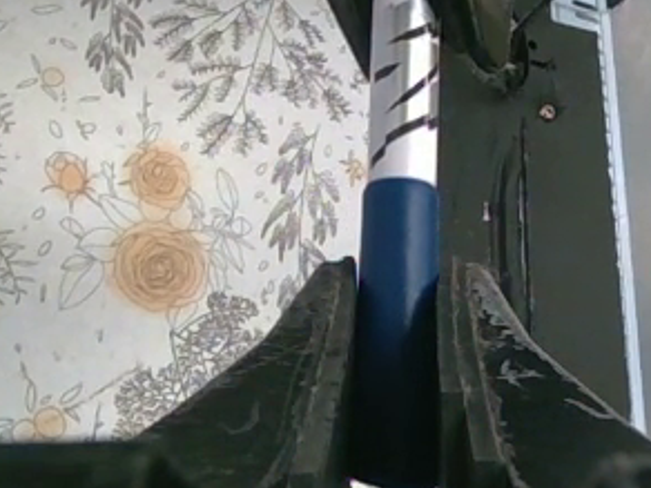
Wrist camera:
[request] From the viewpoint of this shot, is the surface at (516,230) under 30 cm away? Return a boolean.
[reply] false
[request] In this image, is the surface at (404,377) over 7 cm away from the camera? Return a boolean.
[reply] true
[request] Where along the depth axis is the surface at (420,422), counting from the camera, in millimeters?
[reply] 122 mm
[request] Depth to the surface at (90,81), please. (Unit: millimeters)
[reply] 442 mm
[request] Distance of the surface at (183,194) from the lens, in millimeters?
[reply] 440 mm
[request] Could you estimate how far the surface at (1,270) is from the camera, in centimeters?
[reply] 40.1 cm
